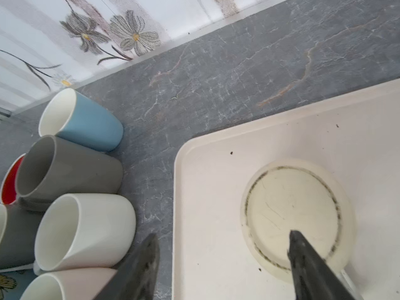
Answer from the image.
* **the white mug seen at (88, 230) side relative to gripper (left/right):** left
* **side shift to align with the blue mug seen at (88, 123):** 212 mm to the left
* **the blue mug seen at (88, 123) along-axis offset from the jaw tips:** 243 mm
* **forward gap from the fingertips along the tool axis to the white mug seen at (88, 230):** 114 mm
